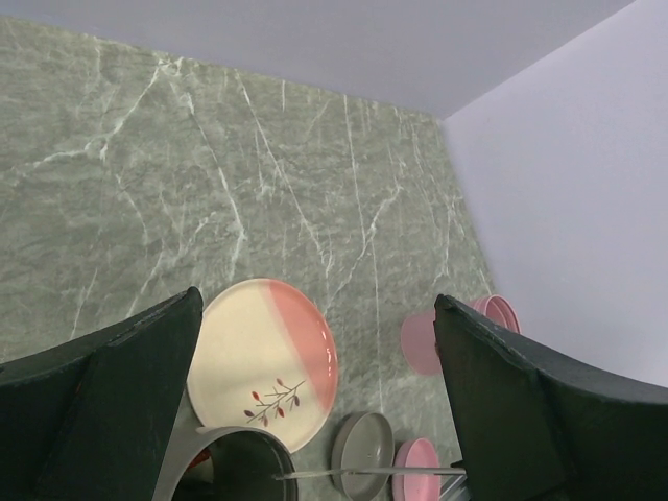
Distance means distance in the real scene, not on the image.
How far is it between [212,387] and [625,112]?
0.886 meters

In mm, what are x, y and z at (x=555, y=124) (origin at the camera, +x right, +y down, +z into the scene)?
(481, -277, 873)

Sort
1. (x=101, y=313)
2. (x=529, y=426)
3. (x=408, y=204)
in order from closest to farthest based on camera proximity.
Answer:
(x=529, y=426)
(x=101, y=313)
(x=408, y=204)

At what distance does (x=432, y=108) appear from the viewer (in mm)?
964

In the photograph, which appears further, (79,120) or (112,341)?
(79,120)

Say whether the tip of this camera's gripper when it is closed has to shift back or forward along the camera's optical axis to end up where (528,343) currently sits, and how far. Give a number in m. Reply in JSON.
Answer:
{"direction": "back", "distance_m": 0.052}

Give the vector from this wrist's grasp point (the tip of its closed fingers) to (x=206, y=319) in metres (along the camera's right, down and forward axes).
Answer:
(-0.135, 0.057, 0.307)

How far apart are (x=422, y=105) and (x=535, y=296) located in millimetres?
514

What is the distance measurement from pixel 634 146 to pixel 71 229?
37.11 inches

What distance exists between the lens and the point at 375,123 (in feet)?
2.707

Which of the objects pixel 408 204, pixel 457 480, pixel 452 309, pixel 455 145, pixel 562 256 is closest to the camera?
pixel 452 309

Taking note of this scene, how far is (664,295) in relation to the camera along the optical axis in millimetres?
774

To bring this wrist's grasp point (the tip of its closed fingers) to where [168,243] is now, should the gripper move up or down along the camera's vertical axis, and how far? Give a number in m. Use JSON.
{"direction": "up", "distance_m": 0.028}

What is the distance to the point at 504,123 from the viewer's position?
94.8 centimetres

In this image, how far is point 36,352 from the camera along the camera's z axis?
355 millimetres

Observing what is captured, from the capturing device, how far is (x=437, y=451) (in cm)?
64.2

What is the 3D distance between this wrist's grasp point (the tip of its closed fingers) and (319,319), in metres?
0.418

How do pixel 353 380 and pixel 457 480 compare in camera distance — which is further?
pixel 457 480

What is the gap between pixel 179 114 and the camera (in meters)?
0.526

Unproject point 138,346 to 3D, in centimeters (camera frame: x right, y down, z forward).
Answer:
(-4.9, 2.3, 10.2)

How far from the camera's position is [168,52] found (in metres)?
0.543

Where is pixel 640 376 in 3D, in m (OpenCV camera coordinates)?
(0.621, 0.248, 0.815)

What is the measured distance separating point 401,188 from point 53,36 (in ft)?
1.929

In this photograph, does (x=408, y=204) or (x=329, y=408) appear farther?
(x=408, y=204)

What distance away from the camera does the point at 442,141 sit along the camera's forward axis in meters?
0.998

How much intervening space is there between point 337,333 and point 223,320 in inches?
7.19

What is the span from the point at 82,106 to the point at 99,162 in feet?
0.220
